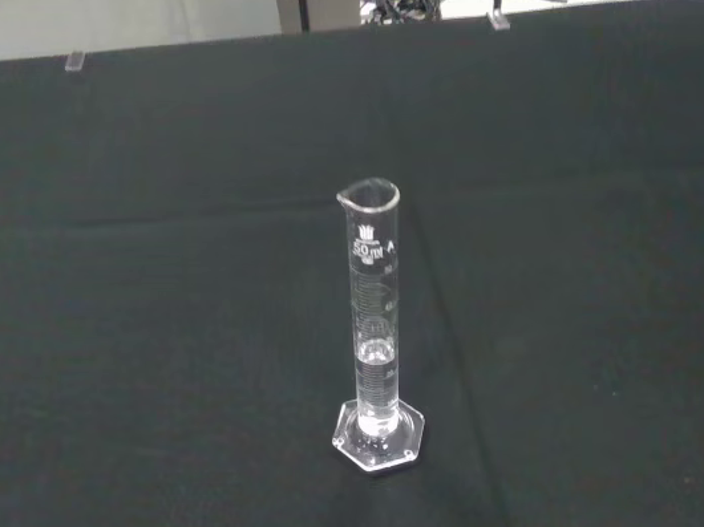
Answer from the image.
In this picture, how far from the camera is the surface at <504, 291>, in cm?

Approximately 63.2 cm.

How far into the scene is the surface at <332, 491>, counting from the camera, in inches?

Approximately 19.7 in.

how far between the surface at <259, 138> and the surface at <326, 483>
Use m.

Approximately 0.410 m.

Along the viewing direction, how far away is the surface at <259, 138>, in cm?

Approximately 81.0 cm.

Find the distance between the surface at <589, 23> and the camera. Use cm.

Approximately 96.7 cm.

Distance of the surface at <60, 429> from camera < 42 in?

Yes.

